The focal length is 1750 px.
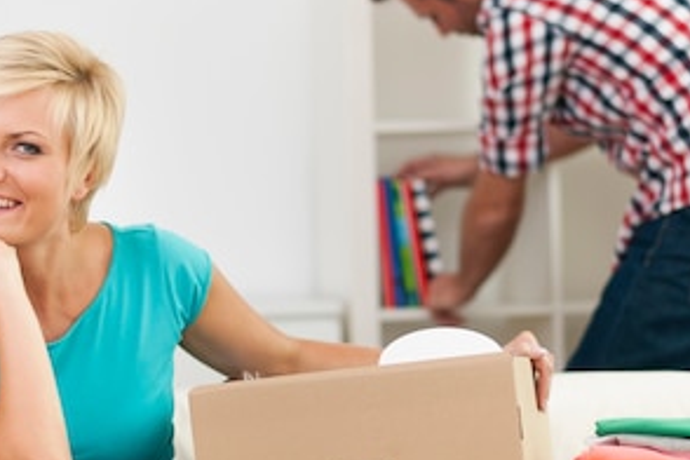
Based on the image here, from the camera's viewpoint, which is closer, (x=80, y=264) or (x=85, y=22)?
(x=80, y=264)

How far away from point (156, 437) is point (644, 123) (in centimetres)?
128

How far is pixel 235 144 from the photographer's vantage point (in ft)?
11.7

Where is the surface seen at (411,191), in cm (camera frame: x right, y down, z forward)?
(13, -8, 346)

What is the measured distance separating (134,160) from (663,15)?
3.90ft

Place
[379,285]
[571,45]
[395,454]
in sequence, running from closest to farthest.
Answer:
1. [395,454]
2. [571,45]
3. [379,285]

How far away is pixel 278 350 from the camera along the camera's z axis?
6.64 ft

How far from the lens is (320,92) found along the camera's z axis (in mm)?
3545

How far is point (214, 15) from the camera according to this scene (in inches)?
140

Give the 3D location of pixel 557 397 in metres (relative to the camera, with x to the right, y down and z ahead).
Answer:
(0.27, 0.21, 2.19)

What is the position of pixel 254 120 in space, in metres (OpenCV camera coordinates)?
(-0.18, -0.22, 3.58)

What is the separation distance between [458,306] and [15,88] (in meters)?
1.62

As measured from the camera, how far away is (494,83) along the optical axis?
2894mm

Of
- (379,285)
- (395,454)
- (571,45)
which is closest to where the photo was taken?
(395,454)

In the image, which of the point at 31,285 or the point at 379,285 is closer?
the point at 31,285

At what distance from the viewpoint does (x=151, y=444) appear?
6.14 feet

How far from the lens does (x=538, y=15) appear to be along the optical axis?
2.84 m

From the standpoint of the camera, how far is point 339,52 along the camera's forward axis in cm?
338

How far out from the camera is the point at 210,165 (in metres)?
3.56

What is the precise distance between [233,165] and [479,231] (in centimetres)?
65

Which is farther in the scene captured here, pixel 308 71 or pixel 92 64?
pixel 308 71

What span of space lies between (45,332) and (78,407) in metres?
0.09

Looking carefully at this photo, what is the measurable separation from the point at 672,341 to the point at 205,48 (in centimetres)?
124
